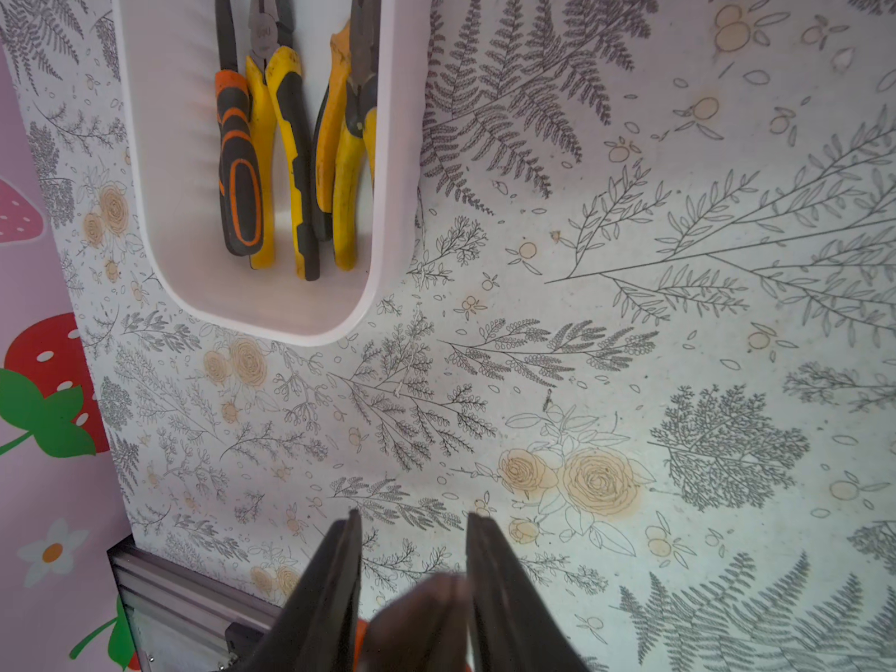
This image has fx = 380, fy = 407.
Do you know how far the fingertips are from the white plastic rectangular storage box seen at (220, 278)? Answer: 8.2 inches.
